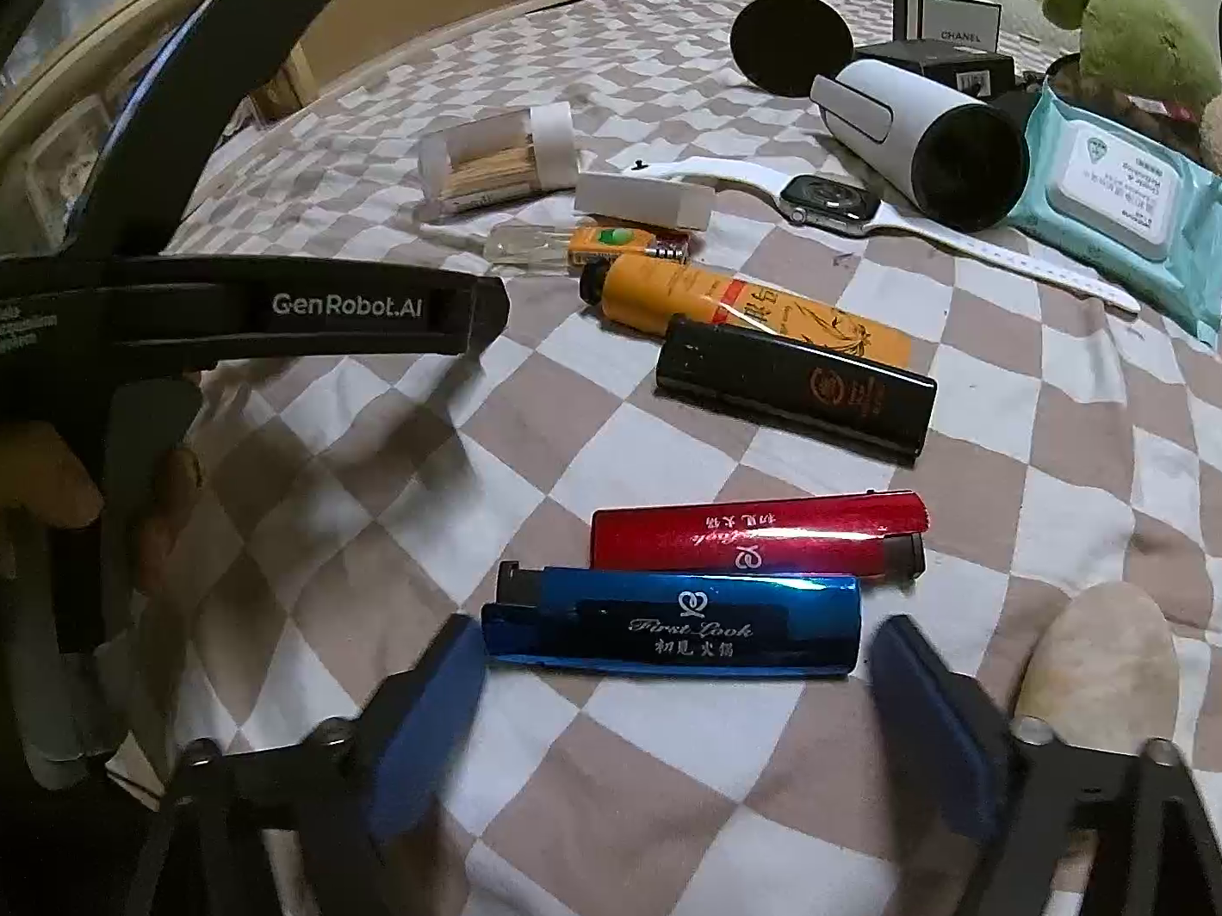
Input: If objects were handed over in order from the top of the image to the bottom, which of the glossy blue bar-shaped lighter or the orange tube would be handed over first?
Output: the orange tube
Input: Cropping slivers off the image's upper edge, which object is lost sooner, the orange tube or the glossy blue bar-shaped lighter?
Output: the orange tube
